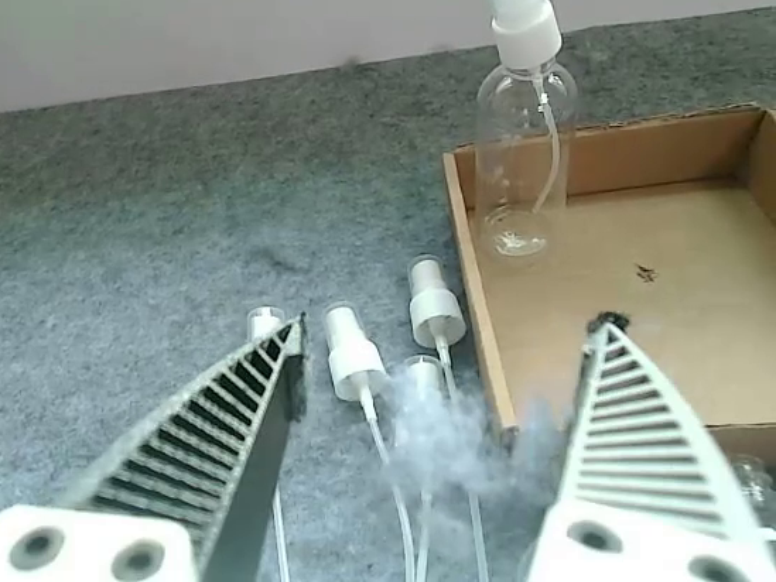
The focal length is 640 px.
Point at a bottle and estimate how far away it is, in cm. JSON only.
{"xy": [529, 95], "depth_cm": 25.5}
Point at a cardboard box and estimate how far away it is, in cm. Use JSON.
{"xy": [665, 243], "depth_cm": 30.3}
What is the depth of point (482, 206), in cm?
30.8
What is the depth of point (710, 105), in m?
0.36
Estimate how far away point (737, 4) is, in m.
0.42
